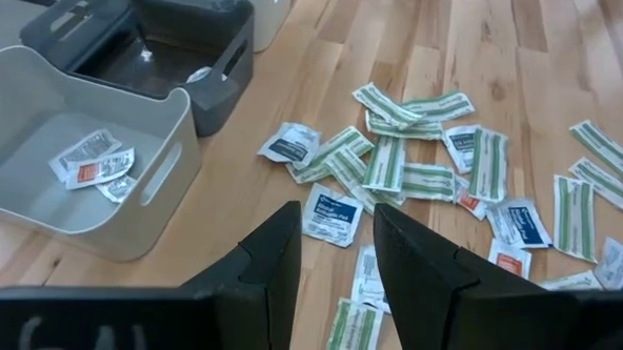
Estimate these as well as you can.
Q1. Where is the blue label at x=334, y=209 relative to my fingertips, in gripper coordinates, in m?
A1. In the end effector's own frame, reaching the blue label at x=334, y=209 takes a move of 0.010 metres right, 0.091 metres down and 0.182 metres forward.

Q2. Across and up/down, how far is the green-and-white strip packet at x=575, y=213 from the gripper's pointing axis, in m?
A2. The gripper should go 0.237 metres right and 0.098 metres down.

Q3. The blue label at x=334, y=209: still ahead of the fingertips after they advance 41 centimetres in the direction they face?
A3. No

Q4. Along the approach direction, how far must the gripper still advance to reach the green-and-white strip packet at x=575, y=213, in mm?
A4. Around 186 millimetres forward.

